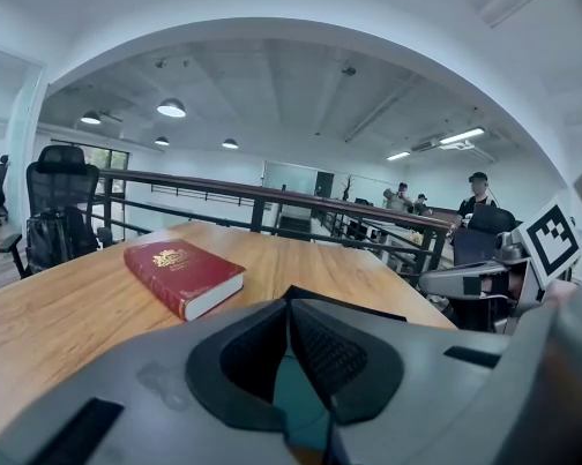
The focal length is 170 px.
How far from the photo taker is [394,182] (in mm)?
5809

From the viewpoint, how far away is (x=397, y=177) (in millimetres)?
5809

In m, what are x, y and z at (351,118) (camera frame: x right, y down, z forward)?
(1.713, -3.120, 4.095)

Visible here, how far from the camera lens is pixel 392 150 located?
5385 mm

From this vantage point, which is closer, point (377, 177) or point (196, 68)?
point (196, 68)

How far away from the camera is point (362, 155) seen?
557.5 cm

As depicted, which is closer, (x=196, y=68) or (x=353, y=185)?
(x=196, y=68)

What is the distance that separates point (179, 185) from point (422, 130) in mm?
5734

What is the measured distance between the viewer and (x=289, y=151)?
5272mm

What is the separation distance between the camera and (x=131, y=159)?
446.5cm

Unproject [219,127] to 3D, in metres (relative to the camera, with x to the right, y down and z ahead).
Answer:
(-2.335, -3.448, 4.866)

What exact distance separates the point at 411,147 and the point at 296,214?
15.216ft

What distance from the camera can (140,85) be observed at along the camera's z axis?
2.463 metres

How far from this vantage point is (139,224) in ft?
14.494

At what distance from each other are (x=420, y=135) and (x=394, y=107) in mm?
1594

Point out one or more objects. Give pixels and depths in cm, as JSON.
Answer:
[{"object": "red book", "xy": [183, 274], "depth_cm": 32.0}]

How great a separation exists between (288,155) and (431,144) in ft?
14.524

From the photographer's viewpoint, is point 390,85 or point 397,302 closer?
point 397,302
